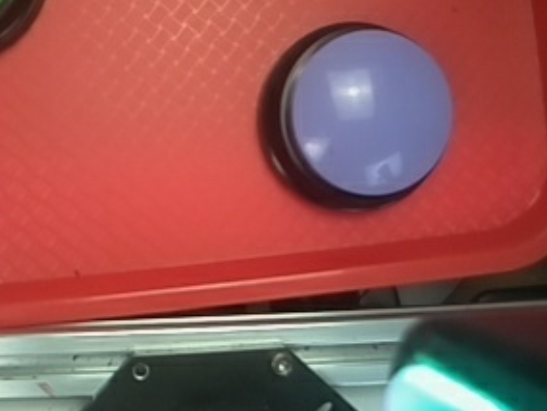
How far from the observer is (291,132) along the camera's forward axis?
11.10 inches

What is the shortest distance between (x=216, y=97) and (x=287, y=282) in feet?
0.305

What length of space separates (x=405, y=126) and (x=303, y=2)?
0.262 ft

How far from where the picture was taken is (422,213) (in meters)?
0.320

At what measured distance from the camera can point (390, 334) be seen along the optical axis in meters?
0.312

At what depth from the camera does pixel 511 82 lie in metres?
0.330

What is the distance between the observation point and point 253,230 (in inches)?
12.02

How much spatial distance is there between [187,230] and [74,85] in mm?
87

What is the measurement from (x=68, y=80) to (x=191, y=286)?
0.113m

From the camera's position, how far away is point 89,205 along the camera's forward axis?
291 mm

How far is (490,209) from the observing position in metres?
0.327

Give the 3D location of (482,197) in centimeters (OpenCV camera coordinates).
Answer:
(10.1, -0.4, 32.6)

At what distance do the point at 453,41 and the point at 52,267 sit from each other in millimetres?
223

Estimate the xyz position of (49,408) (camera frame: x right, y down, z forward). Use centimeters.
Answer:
(-10.2, 9.4, 28.1)

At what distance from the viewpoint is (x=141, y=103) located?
29.6 centimetres

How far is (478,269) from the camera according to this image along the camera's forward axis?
0.319 meters

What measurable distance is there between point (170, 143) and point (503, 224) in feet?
0.547

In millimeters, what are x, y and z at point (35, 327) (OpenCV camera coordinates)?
(-108, 56, 281)
